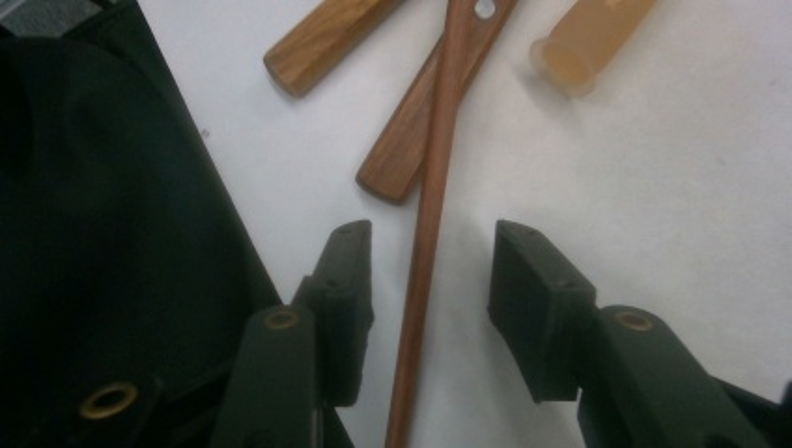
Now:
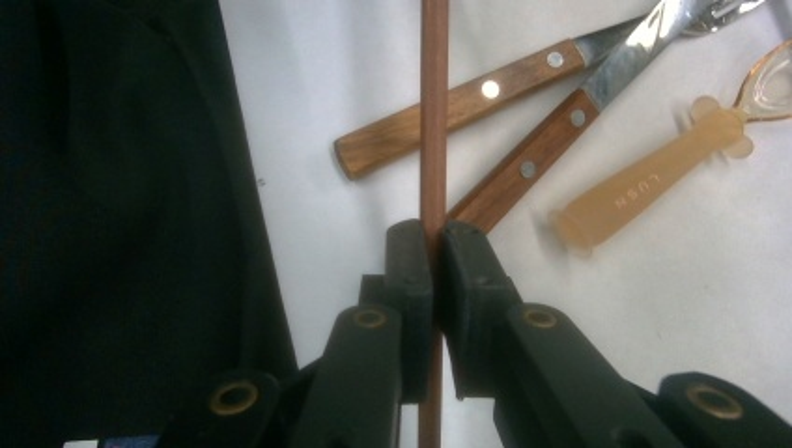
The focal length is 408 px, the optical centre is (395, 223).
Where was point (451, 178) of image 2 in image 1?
[406, 60]
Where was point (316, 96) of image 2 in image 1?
[238, 25]
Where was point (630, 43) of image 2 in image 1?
out of view
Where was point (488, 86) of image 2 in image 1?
out of view
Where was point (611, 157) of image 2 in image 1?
out of view
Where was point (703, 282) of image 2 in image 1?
[766, 78]
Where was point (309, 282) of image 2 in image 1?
[280, 223]
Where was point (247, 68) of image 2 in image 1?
[163, 23]
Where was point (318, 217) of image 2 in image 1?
[272, 151]
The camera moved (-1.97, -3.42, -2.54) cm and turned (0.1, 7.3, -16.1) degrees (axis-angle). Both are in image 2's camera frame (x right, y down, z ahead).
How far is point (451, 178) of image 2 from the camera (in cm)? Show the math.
Same point in image 1: (406, 60)
Lens distortion: small
With the camera's turn undone = (406, 60) rotated by (-0.1, -7.3, 16.1) degrees = (399, 63)
Parallax in y = 63 - 178 = -115 px
Pixels from centre = 63 - 223 = -160 px
Depth = (focal length · move down - pixels from centre · move ahead) / parallax = (408 · (-3.42) - (-160) · (-2.54)) / (-115) = (-1395.36 - 406.4) / (-115) = -1801.76 / (-115) = 15.7 cm
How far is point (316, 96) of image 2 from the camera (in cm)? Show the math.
Same point in image 1: (238, 25)
Lens distortion: small
With the camera's turn undone = (238, 25) rotated by (-0.1, -7.3, 16.1) degrees = (242, -29)
Parallax in y = -29 - 96 = -125 px
Pixels from centre = -29 - 223 = -252 px
Depth = (focal length · move down - pixels from centre · move ahead) / parallax = (408 · (-3.42) - (-252) · (-2.54)) / (-125) = (-1395.36 - 640.08) / (-125) = -2035.44 / (-125) = 16.3 cm
